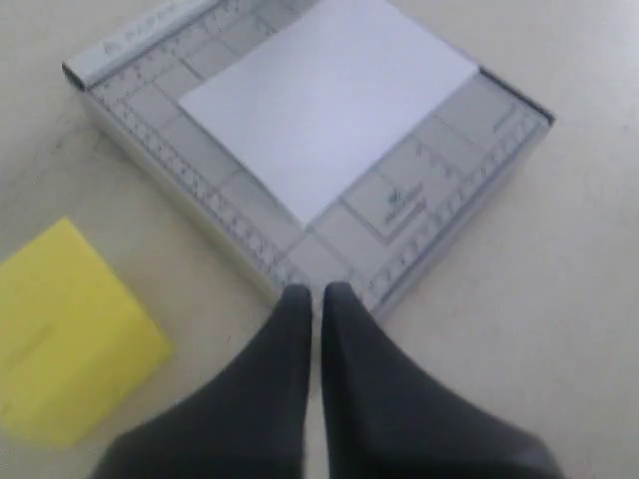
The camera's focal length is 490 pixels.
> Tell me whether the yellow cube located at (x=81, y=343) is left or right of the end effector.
left
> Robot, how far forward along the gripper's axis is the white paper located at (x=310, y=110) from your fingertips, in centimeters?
19.0 centimeters
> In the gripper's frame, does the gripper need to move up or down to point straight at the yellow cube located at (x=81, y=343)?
down
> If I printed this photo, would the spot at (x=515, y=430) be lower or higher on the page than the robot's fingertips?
lower
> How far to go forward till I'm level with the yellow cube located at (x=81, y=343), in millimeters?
61 millimeters
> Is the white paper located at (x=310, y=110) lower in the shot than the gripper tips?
no
